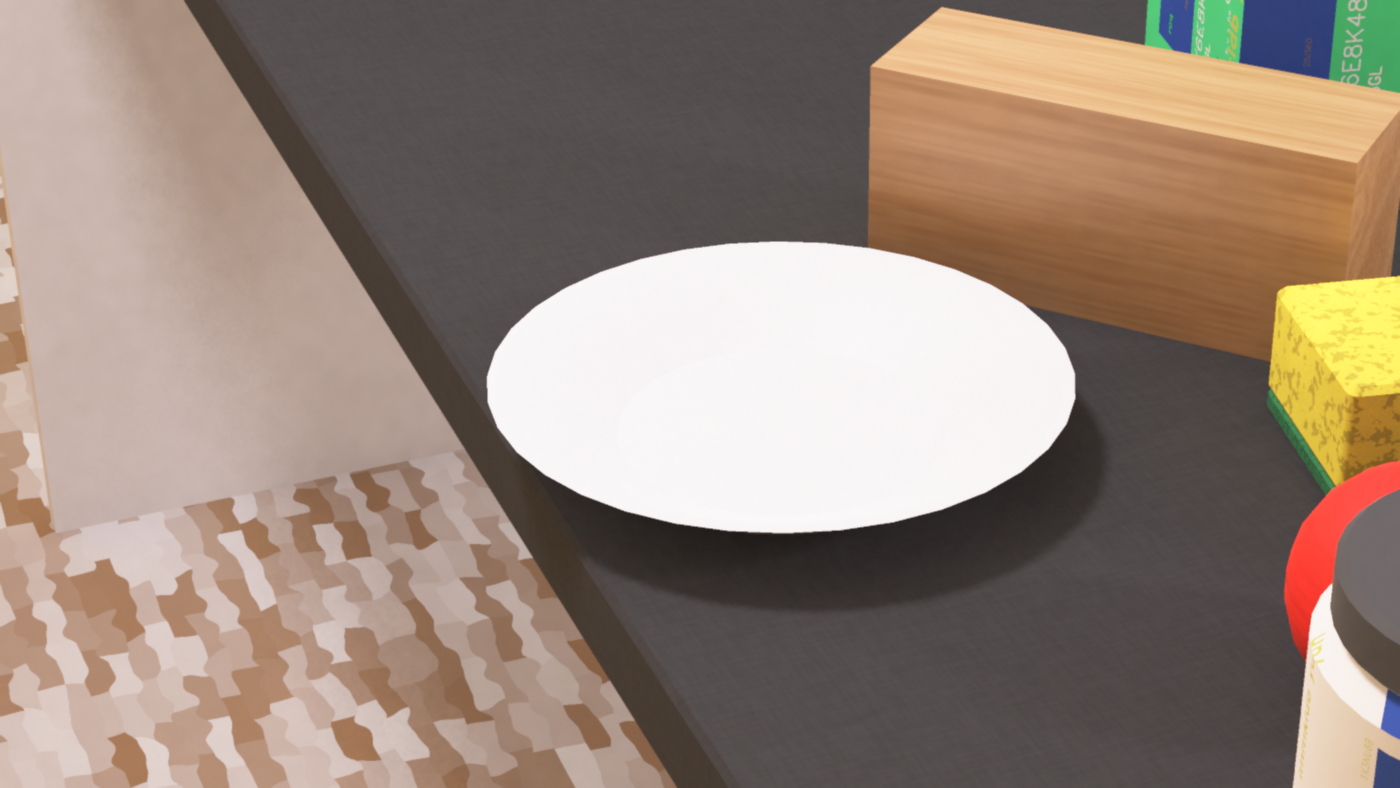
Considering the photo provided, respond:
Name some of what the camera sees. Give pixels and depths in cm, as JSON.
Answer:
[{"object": "block", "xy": [1128, 176], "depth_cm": 89.8}]

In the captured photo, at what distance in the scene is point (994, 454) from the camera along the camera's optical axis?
0.830 m

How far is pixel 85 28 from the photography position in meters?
1.933

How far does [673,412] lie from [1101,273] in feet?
0.479

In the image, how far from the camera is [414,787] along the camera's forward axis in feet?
6.030

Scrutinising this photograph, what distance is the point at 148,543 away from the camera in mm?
2086

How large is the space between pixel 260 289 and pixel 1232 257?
1.265 metres

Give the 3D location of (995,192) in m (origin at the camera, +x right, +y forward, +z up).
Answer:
(0.092, 0.923, 0.063)

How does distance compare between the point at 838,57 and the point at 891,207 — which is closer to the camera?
the point at 891,207

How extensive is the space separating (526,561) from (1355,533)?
148.2 centimetres

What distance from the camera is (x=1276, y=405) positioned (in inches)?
34.25

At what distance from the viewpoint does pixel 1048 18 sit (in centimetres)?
113.9

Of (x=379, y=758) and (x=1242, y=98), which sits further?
(x=379, y=758)

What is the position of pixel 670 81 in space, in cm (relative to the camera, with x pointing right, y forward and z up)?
(-1.1, 109.2, 11.5)

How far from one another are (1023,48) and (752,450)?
0.173m

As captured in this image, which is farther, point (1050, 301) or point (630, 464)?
point (1050, 301)

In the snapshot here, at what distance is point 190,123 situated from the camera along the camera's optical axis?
6.533ft

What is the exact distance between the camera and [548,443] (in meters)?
0.835
